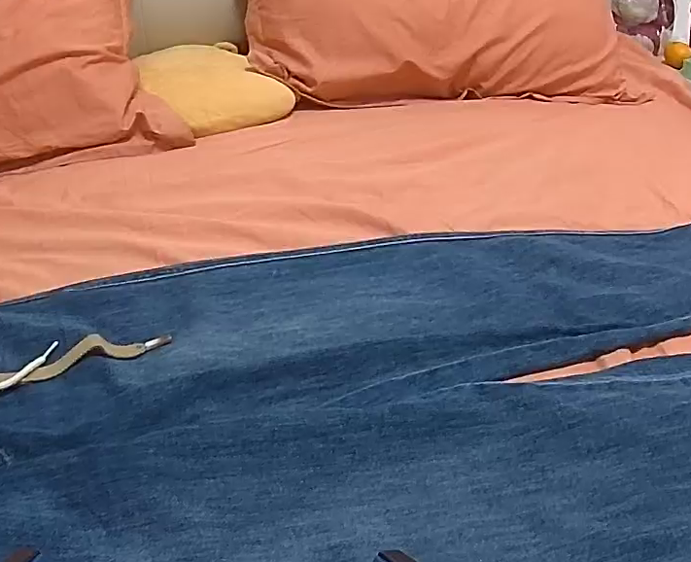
Q1. Guess how far the spot at (x=321, y=376) is from the lens. Report lengths in inches. No need to be exact. Tell me briefly.
A1. 21 inches or so.

Q2. Guess how far the spot at (x=330, y=80) is from the lens. Report lengths in inches. No need to be exact. Tell me briefly.
A2. 41 inches or so.

Q3. Guess how far the spot at (x=146, y=486) is from the lens. Report lengths in inches. No need to be exact. Tell me briefly.
A3. 17 inches or so.

Q4. Guess how far the spot at (x=329, y=148) is from the lens. Report lengths in inches. No need to be exact. Tell me briefly.
A4. 36 inches or so.

